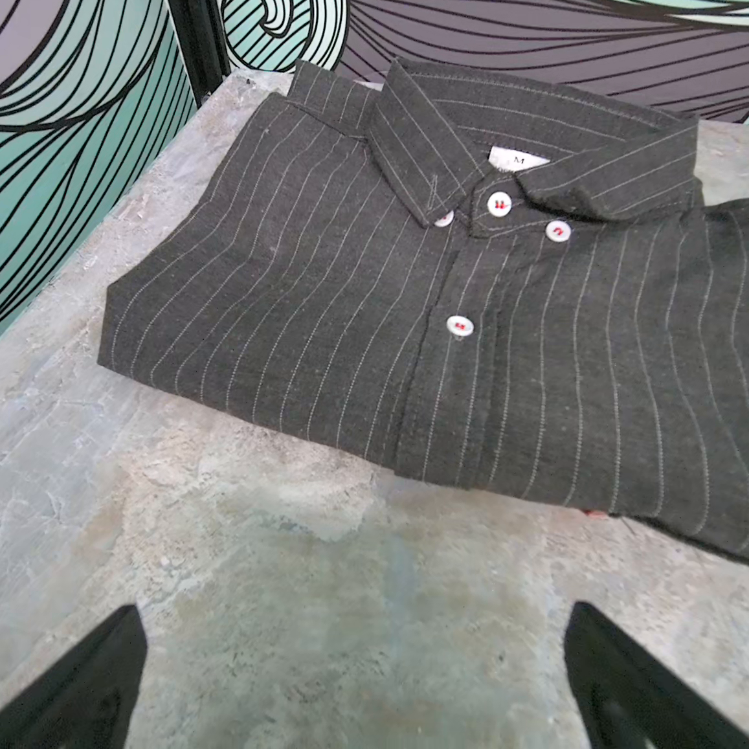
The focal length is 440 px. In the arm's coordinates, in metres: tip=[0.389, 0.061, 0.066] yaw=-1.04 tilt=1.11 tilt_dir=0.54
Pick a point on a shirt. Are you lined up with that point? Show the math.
Shirt: at (481, 348)
Spot straight below the gripper: (355, 656)
Gap right in the image: about 0.052 m
Gap up in the image: about 0.095 m
Image right, in the arm's axes = (cos(yaw), sin(yaw)) = (cos(-1.04), sin(-1.04)) = (0.506, -0.862)
Image up, in the arm's axes = (-sin(yaw), cos(yaw)) = (0.862, 0.506)
Move = gap right * image right + gap up * image up = 0.052 * (0.506, -0.862) + 0.095 * (0.862, 0.506) = (0.108, 0.003) m
New position = tip + move = (0.389, 0.061) + (0.108, 0.003) = (0.497, 0.064) m
Distance to move = sqrt(0.108^2 + 0.003^2) = 0.108 m
Lined up (within 0.02 m)? 0.108 >= 0.02, so no
